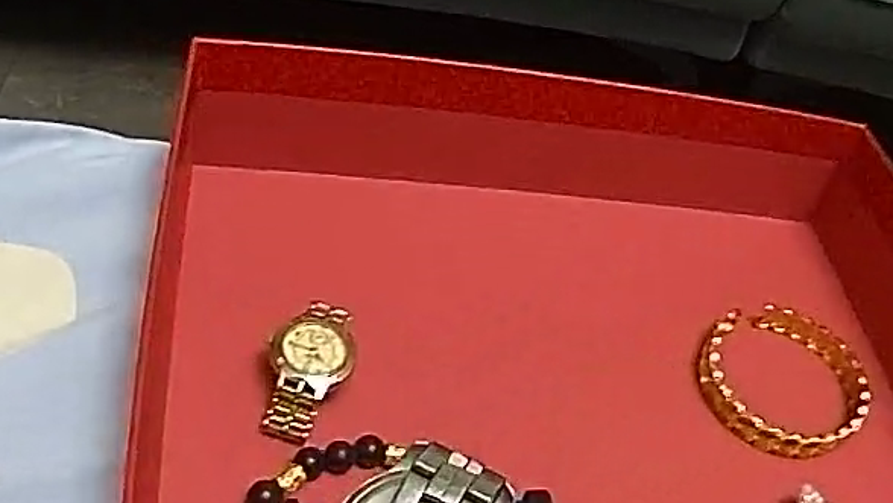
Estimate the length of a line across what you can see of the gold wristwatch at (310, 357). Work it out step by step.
Real span ~ 3.7 cm
Endpoints: (302, 440), (316, 304)
Span in the image = sqrt((316 - 302)**2 + (440 - 304)**2) = 137 px
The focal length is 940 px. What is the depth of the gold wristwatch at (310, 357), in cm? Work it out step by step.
Distance = focal length * real span / span in the image = 940 * 3.7 / 137 = 25.4 cm
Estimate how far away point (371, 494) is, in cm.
12.9
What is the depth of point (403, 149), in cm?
30.7
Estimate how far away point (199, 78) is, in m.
0.276
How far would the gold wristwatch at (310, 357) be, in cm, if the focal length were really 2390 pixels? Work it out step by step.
Distance = focal length * real span / span in the image = 2390 * 3.7 / 137 = 64.5 cm
